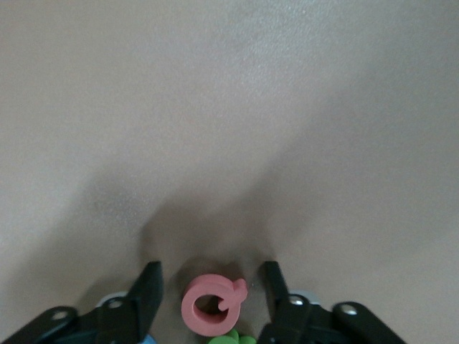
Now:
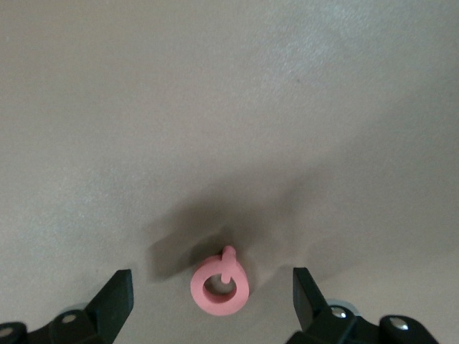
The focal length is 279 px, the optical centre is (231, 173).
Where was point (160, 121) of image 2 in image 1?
[130, 20]
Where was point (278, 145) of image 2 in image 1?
[261, 19]
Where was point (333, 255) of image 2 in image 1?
[344, 131]
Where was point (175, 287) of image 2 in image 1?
[183, 205]
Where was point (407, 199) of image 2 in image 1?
[409, 51]
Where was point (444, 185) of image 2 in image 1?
[446, 25]
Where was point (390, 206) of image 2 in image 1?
[393, 62]
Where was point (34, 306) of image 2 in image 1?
[37, 260]
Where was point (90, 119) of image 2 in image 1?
[55, 34]
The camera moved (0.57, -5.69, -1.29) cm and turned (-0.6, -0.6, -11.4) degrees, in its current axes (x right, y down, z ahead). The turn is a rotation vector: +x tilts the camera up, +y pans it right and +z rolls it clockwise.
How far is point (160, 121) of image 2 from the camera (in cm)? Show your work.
In image 1: (130, 20)
Lens distortion: small
Corrected for the turn = (130, 20) rotated by (0.6, 0.6, 11.4) degrees = (165, 0)
Shift in y = 0 - 121 = -121 px
Pixels from centre = 0 - 173 = -173 px
Depth = (focal length · move down - pixels from centre · move ahead) / shift = (279 · (-5.69) - (-173) · (-1.29)) / (-121) = (-1587.51 - 223.17) / (-121) = -1810.68 / (-121) = 15.0 cm
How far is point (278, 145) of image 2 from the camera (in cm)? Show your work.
In image 1: (261, 19)
Lens distortion: small
Corrected for the turn = (261, 19) rotated by (0.6, 0.6, 11.4) degrees = (295, 24)
Shift in y = 24 - 145 = -121 px
Pixels from centre = 24 - 173 = -149 px
Depth = (focal length · move down - pixels from centre · move ahead) / shift = (279 · (-5.69) - (-149) · (-1.29)) / (-121) = (-1587.51 - 192.21) / (-121) = -1779.72 / (-121) = 14.7 cm
